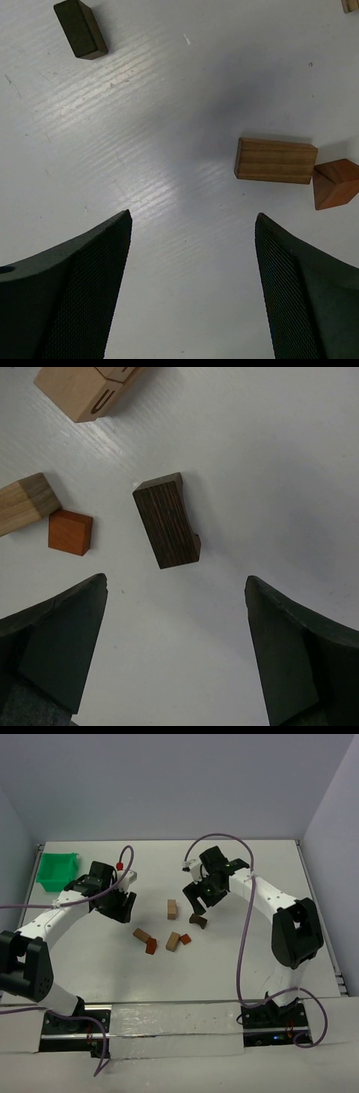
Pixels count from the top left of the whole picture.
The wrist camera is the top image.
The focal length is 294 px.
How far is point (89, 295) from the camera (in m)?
0.099
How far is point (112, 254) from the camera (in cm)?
12.2
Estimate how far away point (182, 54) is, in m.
0.203
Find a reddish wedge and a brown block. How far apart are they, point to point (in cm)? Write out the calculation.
Reddish wedge: at (341, 182), depth ~ 20.3 cm
Brown block: at (275, 160), depth ~ 22.0 cm
Offset in the image plane ~ 4.5 cm
Depth offset = 22.0 - 20.3 = 1.7 cm
Total distance = sqrt(offset in the image plane**2 + depth offset**2) = sqrt(4.5**2 + 1.7**2) = 4.8 cm
